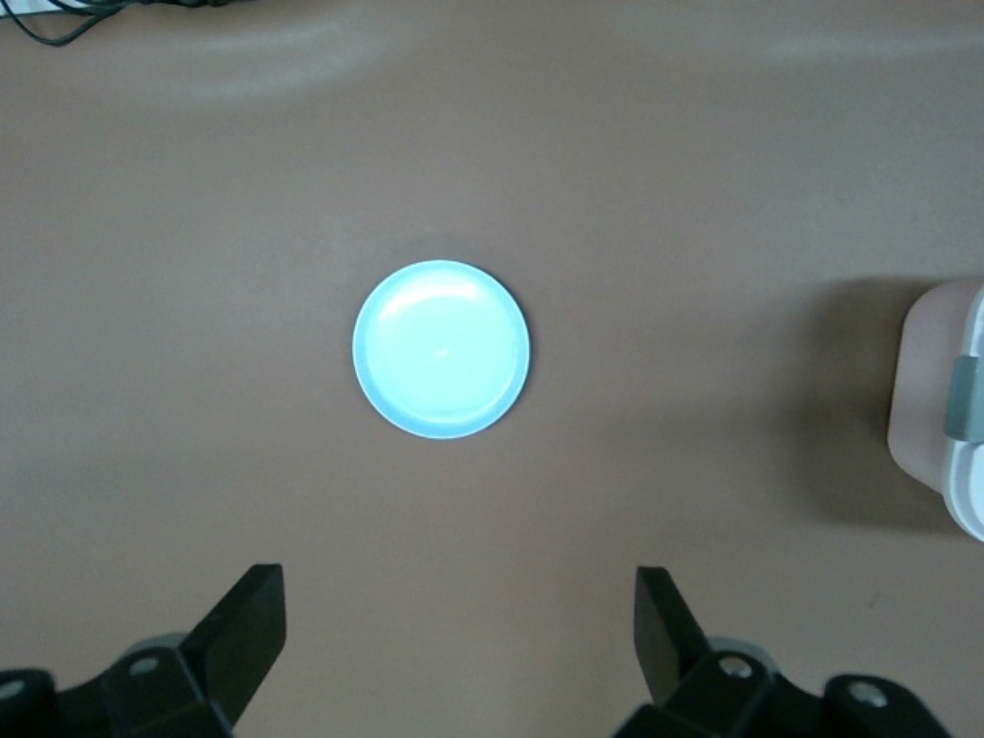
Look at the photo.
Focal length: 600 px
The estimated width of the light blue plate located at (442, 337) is 184 millimeters.
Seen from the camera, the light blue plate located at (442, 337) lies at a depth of 628 millimeters.
